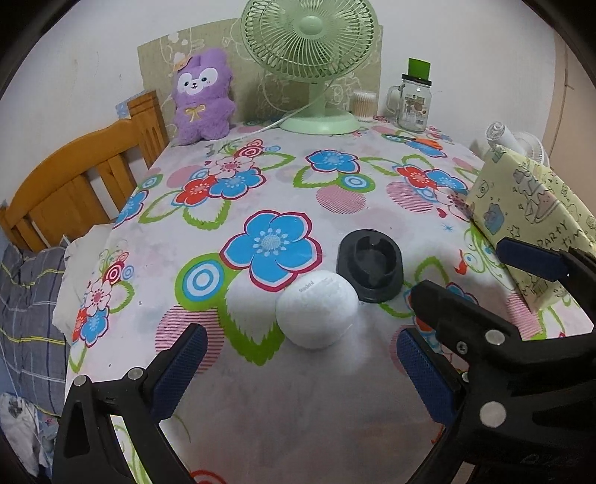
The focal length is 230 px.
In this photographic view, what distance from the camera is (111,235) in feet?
0.717

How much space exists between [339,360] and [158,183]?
344 millimetres

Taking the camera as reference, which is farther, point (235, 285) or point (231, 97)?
point (231, 97)

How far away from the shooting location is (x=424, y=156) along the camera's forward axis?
0.334 meters

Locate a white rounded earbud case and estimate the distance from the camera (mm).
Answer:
[316, 314], 132 mm

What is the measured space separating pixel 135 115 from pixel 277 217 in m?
0.479

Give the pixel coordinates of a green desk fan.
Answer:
[313,63]

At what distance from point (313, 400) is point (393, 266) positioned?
0.113 m

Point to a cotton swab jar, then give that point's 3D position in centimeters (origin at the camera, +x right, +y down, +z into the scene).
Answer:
[363, 106], at (14.6, -36.1, 43.5)

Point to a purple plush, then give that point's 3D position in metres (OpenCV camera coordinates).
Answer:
(202, 96), at (-0.191, -0.319, 0.333)

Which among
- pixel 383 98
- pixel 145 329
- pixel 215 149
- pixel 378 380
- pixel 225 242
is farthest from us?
pixel 383 98

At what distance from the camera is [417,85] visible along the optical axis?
0.345m

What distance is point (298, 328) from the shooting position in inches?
5.10

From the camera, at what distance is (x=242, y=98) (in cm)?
43.4

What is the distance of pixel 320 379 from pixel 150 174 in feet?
1.329

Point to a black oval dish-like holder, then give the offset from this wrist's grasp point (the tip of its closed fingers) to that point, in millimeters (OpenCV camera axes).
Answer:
[371, 264], offset (55, -31, 42)

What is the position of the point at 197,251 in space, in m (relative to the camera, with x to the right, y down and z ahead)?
(-0.094, -0.008, 0.195)

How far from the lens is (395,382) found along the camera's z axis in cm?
12.0

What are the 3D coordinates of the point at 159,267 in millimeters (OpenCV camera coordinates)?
(-130, 7, 183)

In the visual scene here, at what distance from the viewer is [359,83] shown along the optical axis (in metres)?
0.447

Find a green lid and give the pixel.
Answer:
(419, 68)

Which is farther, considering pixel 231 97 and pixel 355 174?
pixel 231 97

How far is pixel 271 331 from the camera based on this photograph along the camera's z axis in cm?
14.7
